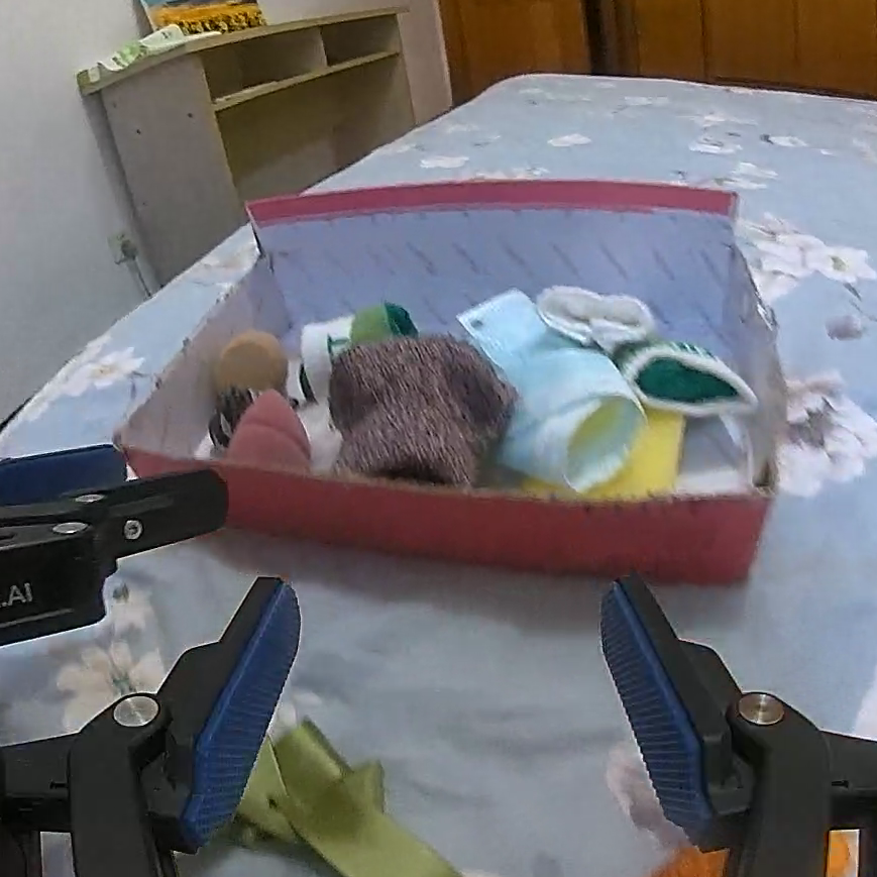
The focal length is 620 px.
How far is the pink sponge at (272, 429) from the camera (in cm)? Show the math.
Actual span ≈ 3.1 cm
Edge pixels: (236, 425), (306, 433)
Span in the image = √((306 − 236)² + (433 − 425)²) = 70 px
Depth = focal length × actual span / span in the image = 620 × 3.1 / 70 = 27.5 cm
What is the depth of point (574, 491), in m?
0.232
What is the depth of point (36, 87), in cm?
107.8
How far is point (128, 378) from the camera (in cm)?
36.7
